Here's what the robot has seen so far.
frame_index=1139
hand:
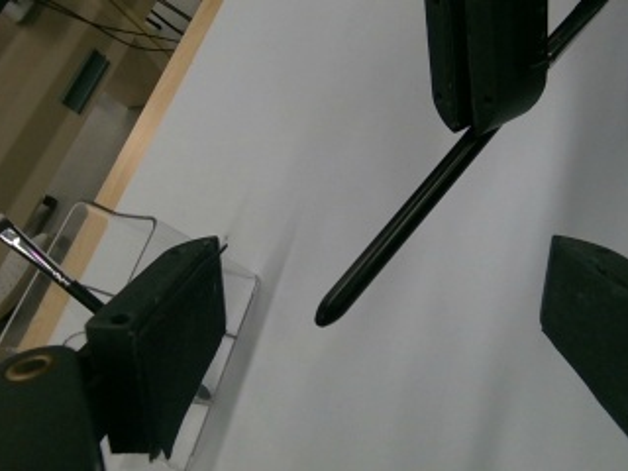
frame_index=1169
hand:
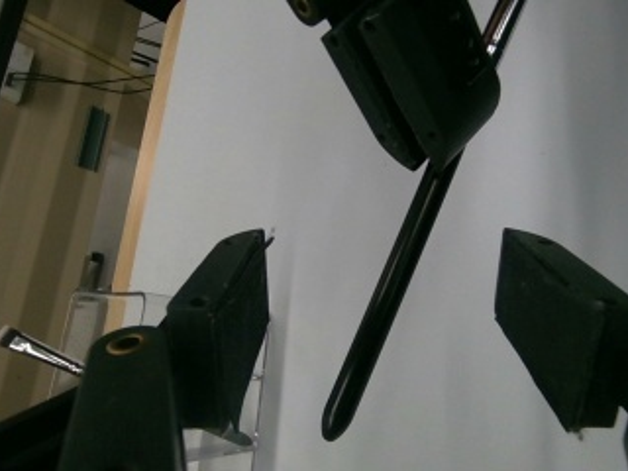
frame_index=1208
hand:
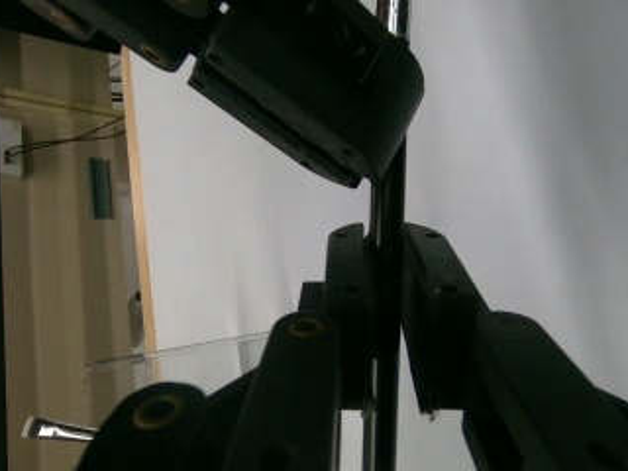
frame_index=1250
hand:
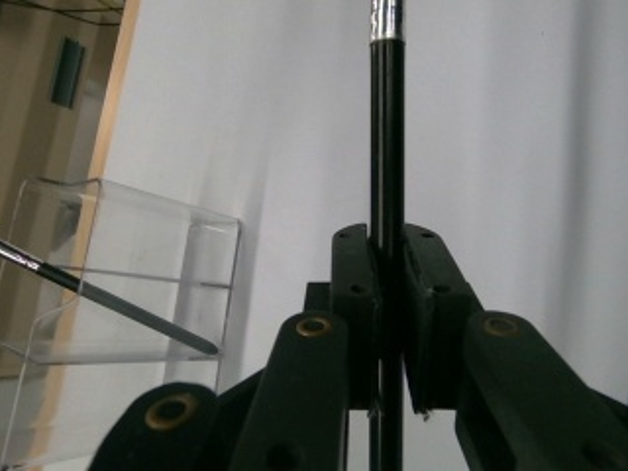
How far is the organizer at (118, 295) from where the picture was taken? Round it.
8 in
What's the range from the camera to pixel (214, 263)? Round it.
10 in
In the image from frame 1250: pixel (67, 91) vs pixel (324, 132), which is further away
pixel (67, 91)
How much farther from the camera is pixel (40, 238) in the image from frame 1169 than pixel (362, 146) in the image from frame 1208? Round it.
48 in
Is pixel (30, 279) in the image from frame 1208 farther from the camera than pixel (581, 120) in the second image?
yes
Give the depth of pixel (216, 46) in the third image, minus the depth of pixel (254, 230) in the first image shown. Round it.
-10 in
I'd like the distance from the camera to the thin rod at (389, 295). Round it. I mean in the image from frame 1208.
3 in
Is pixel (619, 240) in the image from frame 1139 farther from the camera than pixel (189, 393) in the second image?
yes
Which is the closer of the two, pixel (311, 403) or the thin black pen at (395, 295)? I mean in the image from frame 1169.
the thin black pen at (395, 295)
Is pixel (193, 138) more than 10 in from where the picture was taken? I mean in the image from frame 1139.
yes
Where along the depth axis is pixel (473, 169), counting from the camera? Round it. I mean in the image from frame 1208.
7 in
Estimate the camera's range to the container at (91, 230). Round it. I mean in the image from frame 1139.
10 in
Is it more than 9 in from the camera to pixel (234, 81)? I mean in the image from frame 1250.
yes
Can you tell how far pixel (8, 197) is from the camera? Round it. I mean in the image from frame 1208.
51 in
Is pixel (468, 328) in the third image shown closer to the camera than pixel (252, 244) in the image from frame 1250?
yes
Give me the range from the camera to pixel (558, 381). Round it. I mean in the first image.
7 in
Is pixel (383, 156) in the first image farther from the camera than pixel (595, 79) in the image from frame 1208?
yes
